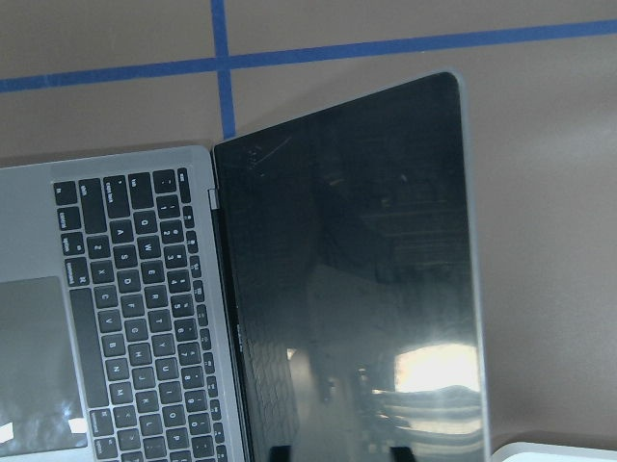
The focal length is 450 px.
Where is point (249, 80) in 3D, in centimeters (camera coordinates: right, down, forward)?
(-4.4, -11.4, 33.4)

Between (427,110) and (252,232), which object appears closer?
(427,110)

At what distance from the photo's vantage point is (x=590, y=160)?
1.070 ft

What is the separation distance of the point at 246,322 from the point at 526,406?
0.226 metres

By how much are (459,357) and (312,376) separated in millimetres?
108

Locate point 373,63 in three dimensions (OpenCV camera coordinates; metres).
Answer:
(0.048, -0.125, 0.329)

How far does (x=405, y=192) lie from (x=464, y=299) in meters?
0.055

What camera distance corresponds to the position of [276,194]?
269 millimetres

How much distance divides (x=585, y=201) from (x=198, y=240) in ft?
0.949

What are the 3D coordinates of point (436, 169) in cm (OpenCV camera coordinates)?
(5.4, -2.7, 19.0)

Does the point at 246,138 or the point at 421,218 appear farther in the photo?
the point at 246,138

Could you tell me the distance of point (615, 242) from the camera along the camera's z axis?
0.330m

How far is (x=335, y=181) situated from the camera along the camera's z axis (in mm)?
228

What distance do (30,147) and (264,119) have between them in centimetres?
18.5

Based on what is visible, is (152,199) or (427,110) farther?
(152,199)

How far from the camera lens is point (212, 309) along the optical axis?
1.128 feet

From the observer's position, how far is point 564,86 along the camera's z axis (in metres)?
0.323

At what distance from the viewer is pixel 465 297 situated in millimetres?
202

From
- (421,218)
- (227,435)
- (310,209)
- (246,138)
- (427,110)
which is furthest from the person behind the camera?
(227,435)

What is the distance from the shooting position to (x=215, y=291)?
34.2 centimetres

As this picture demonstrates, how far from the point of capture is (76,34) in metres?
0.338

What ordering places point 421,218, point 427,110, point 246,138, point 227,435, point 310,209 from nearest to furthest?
1. point 427,110
2. point 421,218
3. point 310,209
4. point 246,138
5. point 227,435

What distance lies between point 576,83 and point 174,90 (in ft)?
0.969
